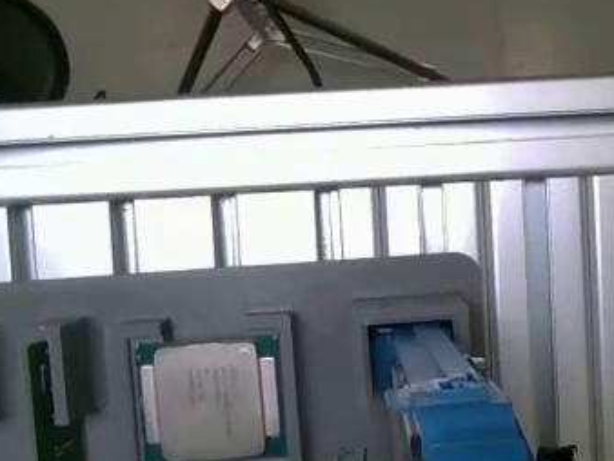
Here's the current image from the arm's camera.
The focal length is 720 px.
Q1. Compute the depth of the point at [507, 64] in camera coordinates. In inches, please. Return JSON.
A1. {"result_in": 43.1}

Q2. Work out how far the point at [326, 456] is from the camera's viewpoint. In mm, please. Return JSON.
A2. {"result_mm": 268}

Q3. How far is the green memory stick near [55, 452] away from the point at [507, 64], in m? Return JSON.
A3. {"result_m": 0.983}

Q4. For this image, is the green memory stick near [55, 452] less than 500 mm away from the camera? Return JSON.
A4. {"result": true}

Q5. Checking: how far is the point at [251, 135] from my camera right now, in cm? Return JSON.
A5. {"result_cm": 28.4}

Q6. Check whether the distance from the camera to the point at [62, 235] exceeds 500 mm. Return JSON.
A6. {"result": false}

